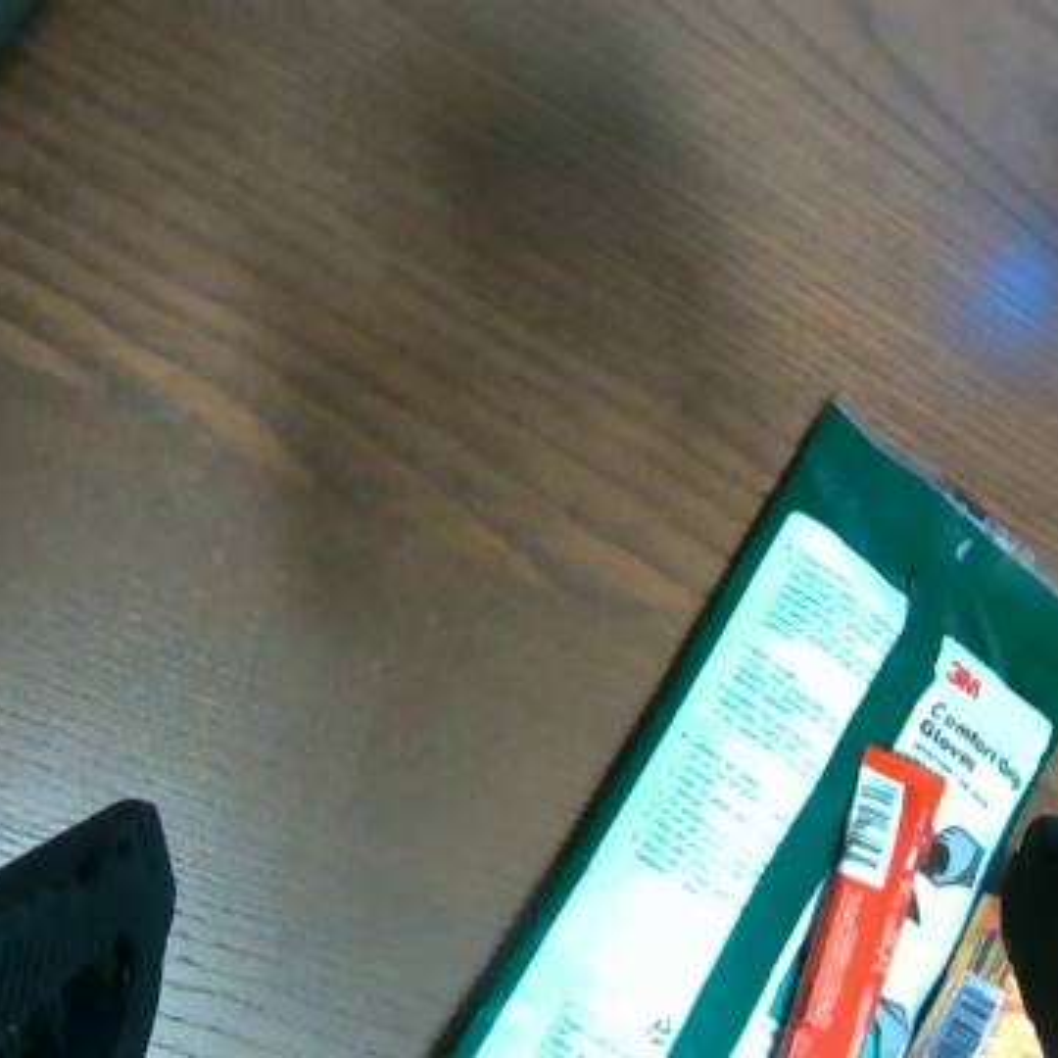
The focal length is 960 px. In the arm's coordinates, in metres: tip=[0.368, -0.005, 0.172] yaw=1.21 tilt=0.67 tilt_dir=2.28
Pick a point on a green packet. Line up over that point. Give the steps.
Green packet: pixel (792, 733)
Where the gripper would land: (353, 727)
Gap right in the picture ≈ 0.129 m
Gap up in the picture ≈ -0.003 m
Picture right, in the arm's axes = (cos(yaw), sin(yaw)) = (cos(1.21), sin(1.21)) = (0.353, 0.936)
Picture up, in the arm's axes = (-sin(yaw), cos(yaw)) = (-0.936, 0.353)
Move = gap right × picture right + gap up × picture up = 0.129 × (0.353, 0.936) + (-0.003) × (-0.936, 0.353) = (0.048, 0.120) m
Goal = tip + move = (0.368, -0.005) + (0.048, 0.120) = (0.416, 0.115) m
Length of the move = √(0.048² + 0.120²) = 0.129 m
Lined up before the move (within 0.02 m)? 0.129 ≥ 0.02, so no
